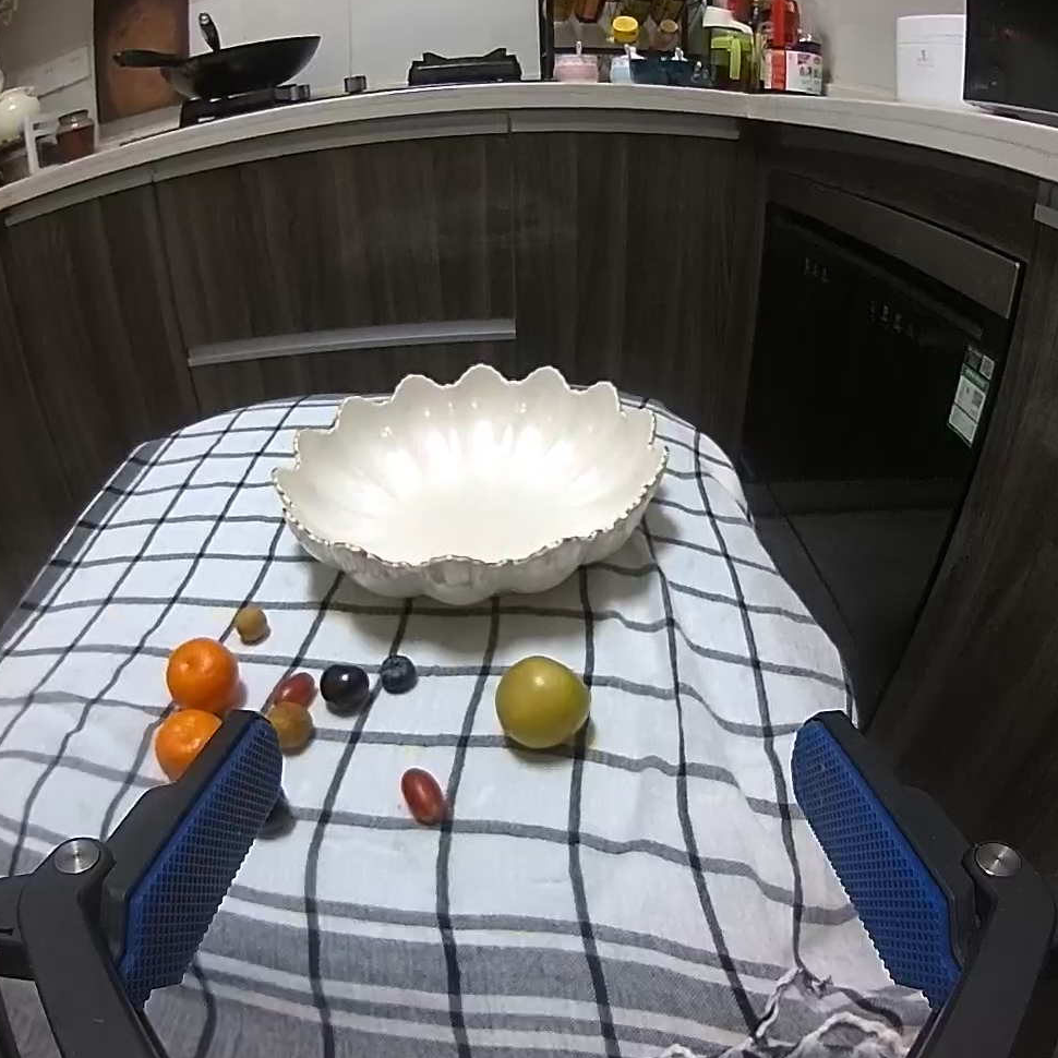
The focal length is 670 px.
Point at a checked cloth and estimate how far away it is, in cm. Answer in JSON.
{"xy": [487, 987], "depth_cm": 23.3}
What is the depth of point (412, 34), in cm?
121.5
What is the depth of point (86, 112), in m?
1.151
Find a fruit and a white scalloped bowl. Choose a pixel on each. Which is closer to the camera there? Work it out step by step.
Fruit: pixel (541, 701), depth: about 32.3 cm
White scalloped bowl: pixel (481, 484), depth: about 55.4 cm
Compare the depths: 32.3 < 55.4
Closer to the camera: fruit
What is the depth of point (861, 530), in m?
0.765
